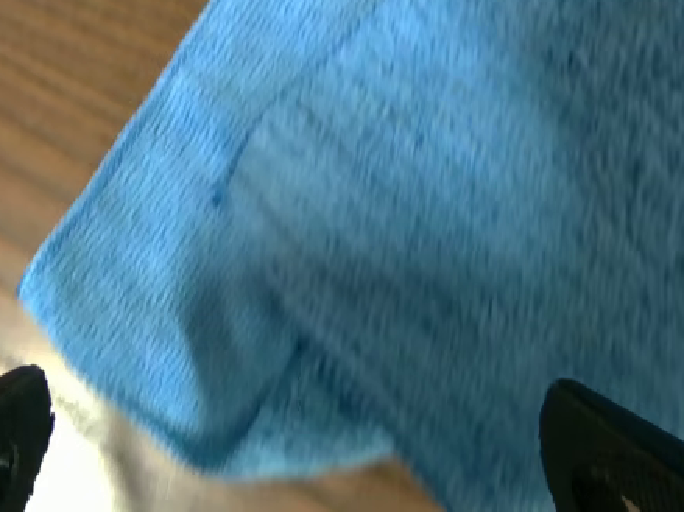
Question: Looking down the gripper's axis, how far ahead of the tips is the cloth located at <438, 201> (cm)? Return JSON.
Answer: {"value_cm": 5.2}

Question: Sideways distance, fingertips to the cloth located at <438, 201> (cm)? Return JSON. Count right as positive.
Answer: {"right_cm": 3.8}

